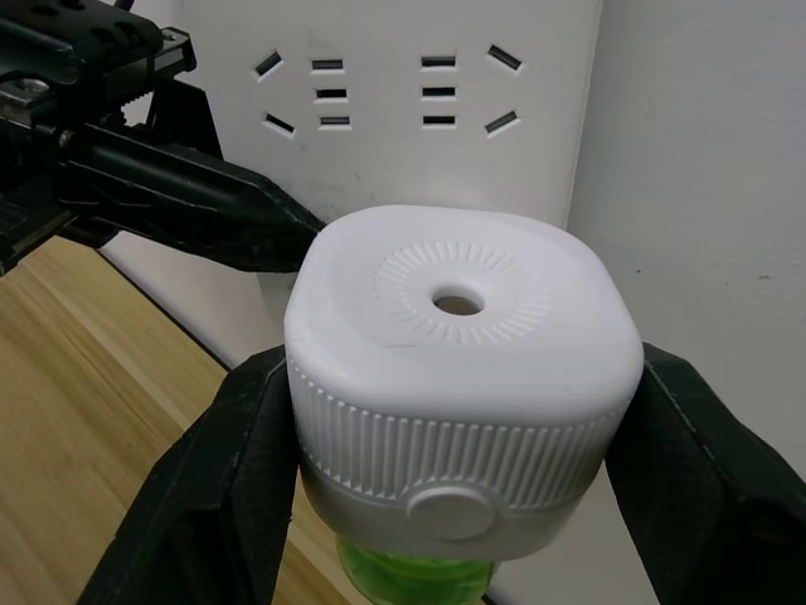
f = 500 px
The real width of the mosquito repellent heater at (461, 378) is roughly 0.050 metres.
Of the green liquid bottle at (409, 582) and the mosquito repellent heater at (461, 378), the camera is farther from the green liquid bottle.
